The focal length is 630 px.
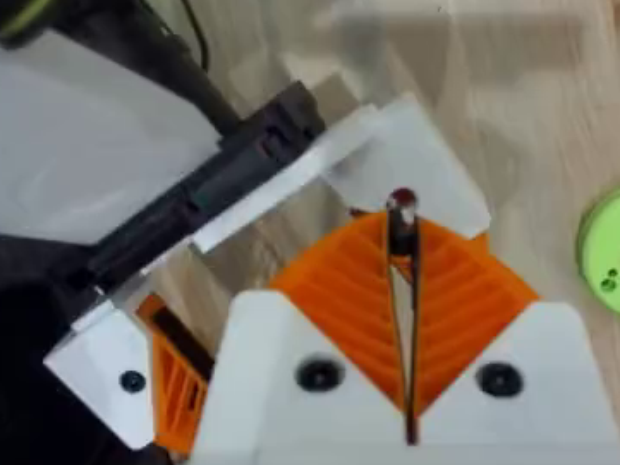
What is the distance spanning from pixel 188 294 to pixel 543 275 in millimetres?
243

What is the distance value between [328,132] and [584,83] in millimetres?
230

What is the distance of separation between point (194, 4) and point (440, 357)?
0.325 metres

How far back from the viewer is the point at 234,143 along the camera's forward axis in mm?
216

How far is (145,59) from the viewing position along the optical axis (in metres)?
0.219

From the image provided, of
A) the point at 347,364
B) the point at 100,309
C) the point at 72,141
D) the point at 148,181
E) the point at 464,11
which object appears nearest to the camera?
the point at 347,364

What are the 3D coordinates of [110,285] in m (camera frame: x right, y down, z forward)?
(-0.073, 0.020, 0.247)

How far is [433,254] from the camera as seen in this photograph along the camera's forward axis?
6.08 inches

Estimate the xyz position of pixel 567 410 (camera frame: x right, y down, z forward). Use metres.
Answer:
(0.044, 0.031, 0.104)

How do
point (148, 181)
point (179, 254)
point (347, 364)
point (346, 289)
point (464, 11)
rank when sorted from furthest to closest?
point (179, 254), point (464, 11), point (148, 181), point (346, 289), point (347, 364)

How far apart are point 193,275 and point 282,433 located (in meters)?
0.347

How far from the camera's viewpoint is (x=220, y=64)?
1.297 feet

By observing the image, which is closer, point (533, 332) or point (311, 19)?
point (533, 332)

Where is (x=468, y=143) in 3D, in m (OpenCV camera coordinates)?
(0.100, -0.057, 0.387)

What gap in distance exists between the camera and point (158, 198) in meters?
0.219

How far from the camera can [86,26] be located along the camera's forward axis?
0.691 feet

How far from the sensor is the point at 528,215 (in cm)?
39.5

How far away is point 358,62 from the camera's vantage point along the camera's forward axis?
1.256 feet

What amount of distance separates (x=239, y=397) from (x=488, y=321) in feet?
0.168

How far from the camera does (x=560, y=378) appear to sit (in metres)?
0.110

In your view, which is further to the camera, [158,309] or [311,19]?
[311,19]

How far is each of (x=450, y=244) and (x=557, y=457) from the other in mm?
71

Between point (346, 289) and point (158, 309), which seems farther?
point (158, 309)
